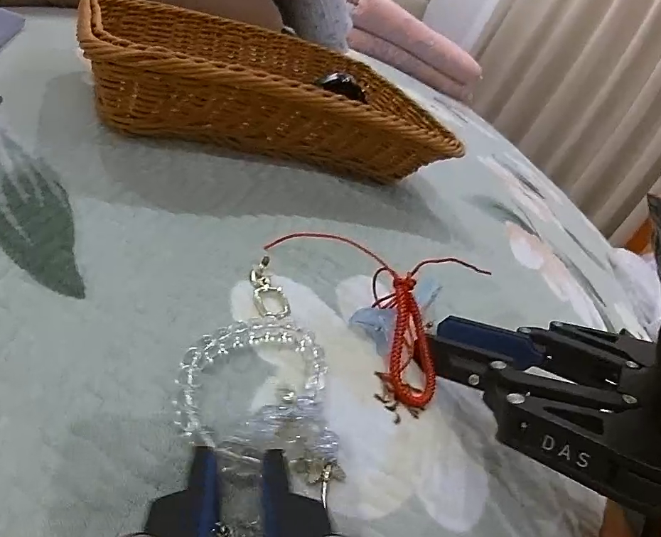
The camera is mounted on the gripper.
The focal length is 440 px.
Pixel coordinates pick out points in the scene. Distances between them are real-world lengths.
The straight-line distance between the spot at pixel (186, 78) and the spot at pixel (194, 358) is 147 mm.
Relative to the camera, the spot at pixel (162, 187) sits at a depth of 211 mm.
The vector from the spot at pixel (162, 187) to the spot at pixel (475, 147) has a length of 761 mm.
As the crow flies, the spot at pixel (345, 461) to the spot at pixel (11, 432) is 109 mm.
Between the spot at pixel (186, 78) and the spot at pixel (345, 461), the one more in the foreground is the spot at pixel (345, 461).
